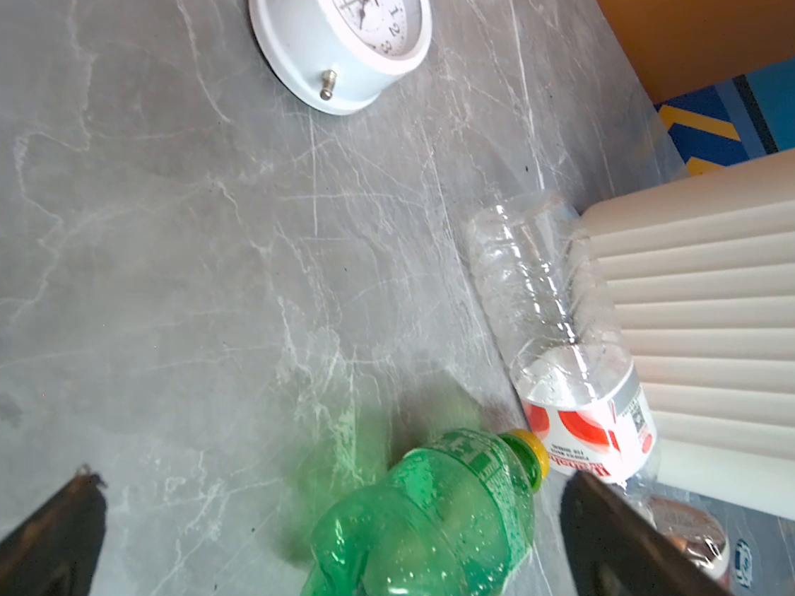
Question: In the approach direction, what's the distance between the fingertips and the green bottle at (420, 545)? Report lengths in millimeters.
Answer: 44 millimetres

Question: I'd like to know the vertical offset, gripper frame, from my fingers' line to the green bottle at (420, 545). Report lengths in millimeters.
Answer: 85 millimetres down

Question: Is the pointing axis of your fingers within 40 millimetres of the white alarm clock at (340, 15)?
Answer: no

